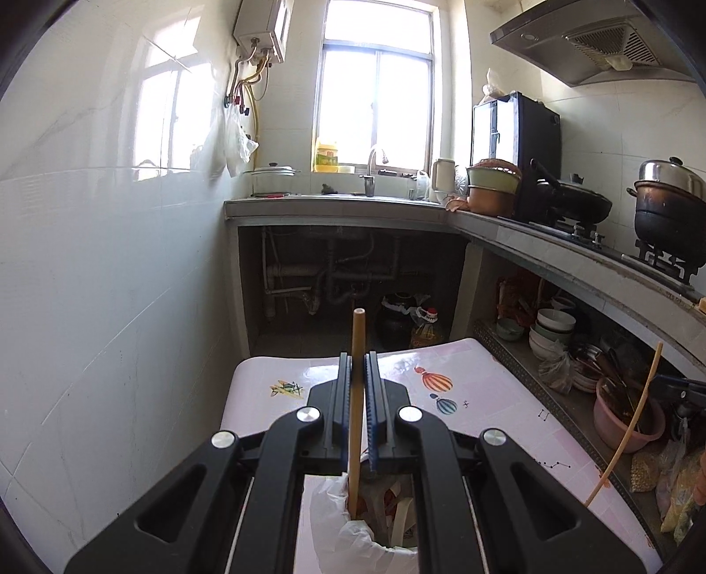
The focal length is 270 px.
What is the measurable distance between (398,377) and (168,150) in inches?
29.67

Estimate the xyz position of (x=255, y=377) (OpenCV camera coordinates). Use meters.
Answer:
(-0.190, 0.156, 0.492)

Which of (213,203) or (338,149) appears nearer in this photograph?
(213,203)

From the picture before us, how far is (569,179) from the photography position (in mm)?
882

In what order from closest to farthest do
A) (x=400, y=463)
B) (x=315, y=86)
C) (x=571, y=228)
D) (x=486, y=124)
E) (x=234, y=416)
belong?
(x=400, y=463) → (x=234, y=416) → (x=571, y=228) → (x=486, y=124) → (x=315, y=86)

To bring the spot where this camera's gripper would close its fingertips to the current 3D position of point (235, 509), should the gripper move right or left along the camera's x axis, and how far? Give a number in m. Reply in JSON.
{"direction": "left", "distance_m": 0.031}

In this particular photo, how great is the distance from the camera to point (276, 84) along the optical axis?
119.5 centimetres

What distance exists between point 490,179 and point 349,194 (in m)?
0.86

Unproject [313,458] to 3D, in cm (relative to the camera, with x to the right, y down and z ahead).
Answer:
(-1.1, 4.4, 6.5)

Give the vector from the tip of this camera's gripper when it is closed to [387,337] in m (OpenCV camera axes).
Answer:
(0.174, 0.168, 1.223)

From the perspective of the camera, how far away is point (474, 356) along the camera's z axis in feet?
1.95

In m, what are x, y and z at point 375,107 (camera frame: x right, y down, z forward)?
(0.145, -1.223, 1.434)

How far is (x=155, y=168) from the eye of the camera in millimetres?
443

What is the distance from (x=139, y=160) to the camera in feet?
1.22

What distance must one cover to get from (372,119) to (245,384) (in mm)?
1675

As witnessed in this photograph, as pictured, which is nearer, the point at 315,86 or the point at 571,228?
the point at 571,228

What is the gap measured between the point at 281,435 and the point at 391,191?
63.29 inches

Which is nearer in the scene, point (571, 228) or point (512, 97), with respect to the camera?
point (571, 228)

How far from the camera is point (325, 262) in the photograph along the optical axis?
1.47 meters

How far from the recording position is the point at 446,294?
1509mm

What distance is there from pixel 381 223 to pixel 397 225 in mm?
69

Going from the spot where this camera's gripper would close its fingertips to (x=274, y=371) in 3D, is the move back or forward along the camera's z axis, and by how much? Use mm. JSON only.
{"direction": "forward", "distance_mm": 385}

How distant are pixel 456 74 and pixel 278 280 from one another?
176.3 cm

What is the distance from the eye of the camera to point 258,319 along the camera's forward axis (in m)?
1.46

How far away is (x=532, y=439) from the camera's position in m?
0.35

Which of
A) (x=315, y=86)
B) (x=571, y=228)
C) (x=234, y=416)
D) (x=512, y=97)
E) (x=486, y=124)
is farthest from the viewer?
(x=315, y=86)

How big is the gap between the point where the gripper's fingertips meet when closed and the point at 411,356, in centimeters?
49.5
